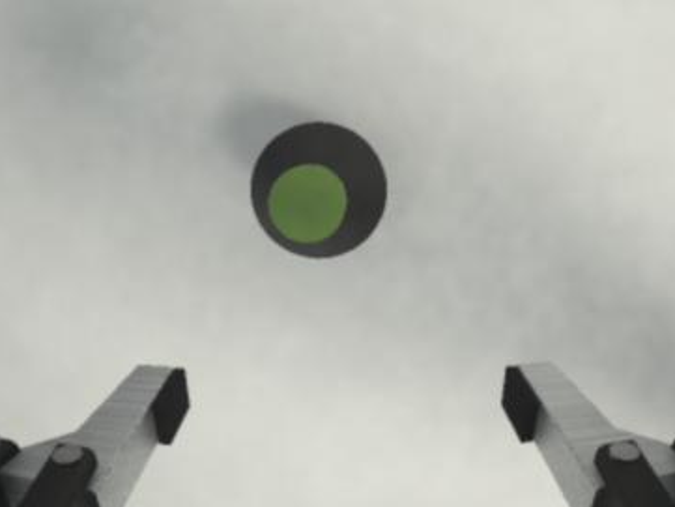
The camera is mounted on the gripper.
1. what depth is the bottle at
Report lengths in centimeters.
20.4 cm
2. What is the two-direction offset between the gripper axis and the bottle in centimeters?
Left: 1.1 cm and up: 2.3 cm
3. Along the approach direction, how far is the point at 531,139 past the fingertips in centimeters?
27.4 cm
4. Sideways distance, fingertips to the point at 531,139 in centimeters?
Right: 13.4 cm
